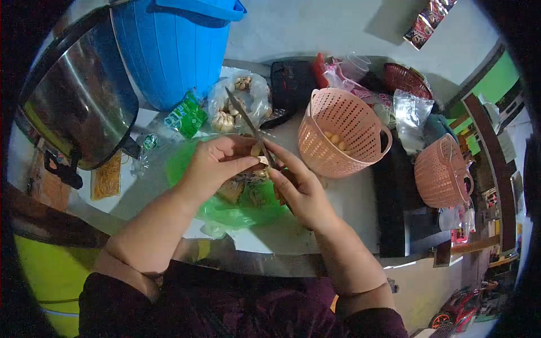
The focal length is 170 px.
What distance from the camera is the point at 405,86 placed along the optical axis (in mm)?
316

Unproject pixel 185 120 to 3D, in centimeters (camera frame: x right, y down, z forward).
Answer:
(-19.3, -12.5, 33.3)

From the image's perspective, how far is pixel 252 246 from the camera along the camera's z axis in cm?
29.6

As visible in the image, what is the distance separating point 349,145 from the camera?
1.361 feet

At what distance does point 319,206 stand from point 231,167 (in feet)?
0.437

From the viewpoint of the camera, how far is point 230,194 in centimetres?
30.0

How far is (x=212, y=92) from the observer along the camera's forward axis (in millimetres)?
348

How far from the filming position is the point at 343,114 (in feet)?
1.261

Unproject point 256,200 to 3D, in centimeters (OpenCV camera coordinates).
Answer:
(-3.0, 4.3, 32.0)

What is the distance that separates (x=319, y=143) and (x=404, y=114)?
0.268 metres

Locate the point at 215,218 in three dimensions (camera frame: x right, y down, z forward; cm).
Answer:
(-9.9, 7.1, 28.2)

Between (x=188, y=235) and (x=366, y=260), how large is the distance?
32.4 cm

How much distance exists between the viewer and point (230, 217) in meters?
0.280

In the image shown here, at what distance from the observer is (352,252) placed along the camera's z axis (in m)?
0.235

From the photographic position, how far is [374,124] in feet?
1.103
